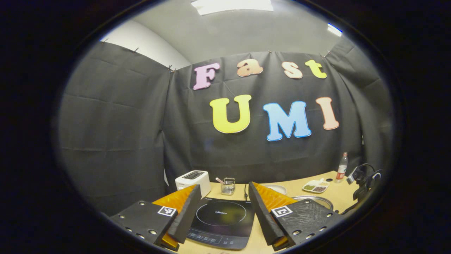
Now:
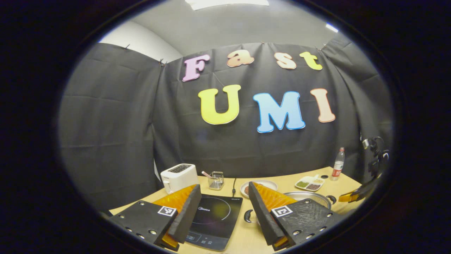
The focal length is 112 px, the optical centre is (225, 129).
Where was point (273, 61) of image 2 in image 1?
[281, 71]
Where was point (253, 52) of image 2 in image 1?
[262, 61]
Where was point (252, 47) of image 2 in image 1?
[261, 56]
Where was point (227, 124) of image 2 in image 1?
[239, 132]
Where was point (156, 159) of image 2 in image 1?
[166, 165]
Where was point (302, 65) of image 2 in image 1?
[308, 74]
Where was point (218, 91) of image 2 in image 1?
[229, 101]
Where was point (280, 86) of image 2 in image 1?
[287, 96]
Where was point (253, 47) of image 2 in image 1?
[261, 56]
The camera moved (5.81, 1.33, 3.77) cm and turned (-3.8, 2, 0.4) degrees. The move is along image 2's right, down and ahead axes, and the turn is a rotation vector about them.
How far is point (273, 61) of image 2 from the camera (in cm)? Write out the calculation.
Same point in image 1: (281, 71)
Lens distortion: too large to triangulate
Estimated depth: about 76.8 cm
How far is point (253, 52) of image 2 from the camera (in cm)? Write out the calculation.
Same point in image 1: (262, 61)
Lens distortion: too large to triangulate
Estimated depth: about 83.1 cm
